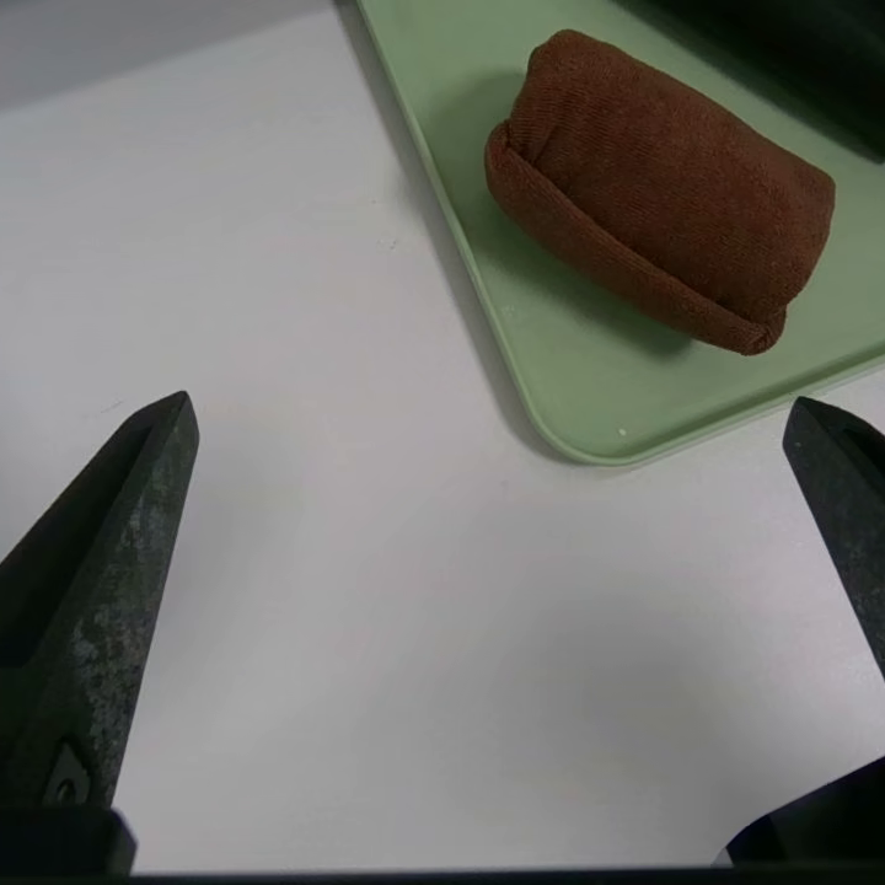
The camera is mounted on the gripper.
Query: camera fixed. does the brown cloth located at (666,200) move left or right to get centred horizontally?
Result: left
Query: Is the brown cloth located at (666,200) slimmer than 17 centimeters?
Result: yes
